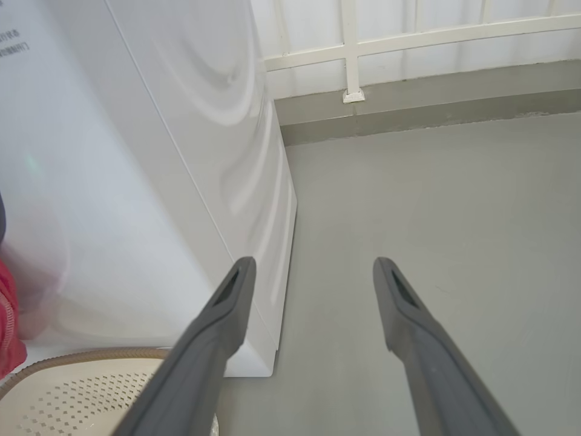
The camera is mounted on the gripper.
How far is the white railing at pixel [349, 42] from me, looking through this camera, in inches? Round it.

34 in

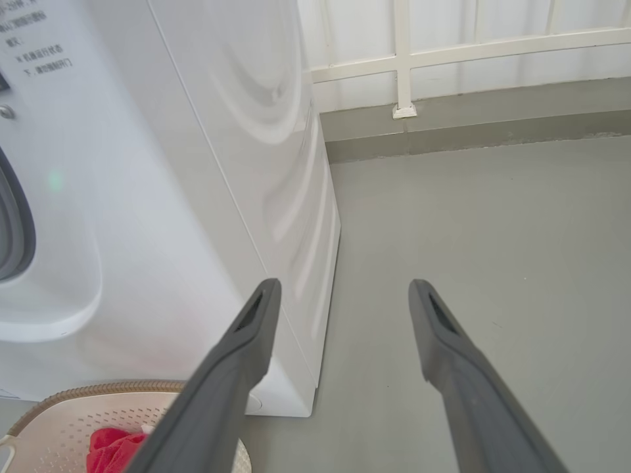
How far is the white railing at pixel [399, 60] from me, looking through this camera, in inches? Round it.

34 in

